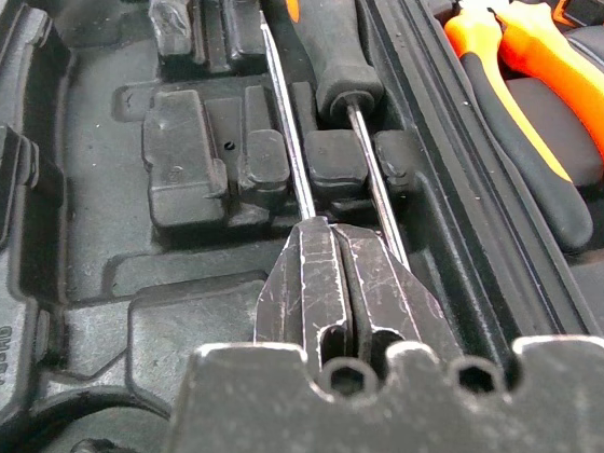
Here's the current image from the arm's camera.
Along the camera's viewing axis, the spot at pixel (485,80) is 14.3 centimeters out.
The distance from the camera to the spot at pixel (338,399) comes out to 4.5 centimeters.
The camera is separated from the spot at pixel (120,152) by 15.0 centimeters.
The distance between the lens and the spot at pixel (189,256) is 13.1 centimeters.
The segment joining the spot at pixel (437,176) and the spot at pixel (485,80) has a length of 4.3 centimeters.
In camera coordinates, the spot at pixel (437,176) has a depth of 12.8 centimeters.
The distance from the spot at pixel (430,176) to the spot at pixel (189,256) is 7.7 centimeters.
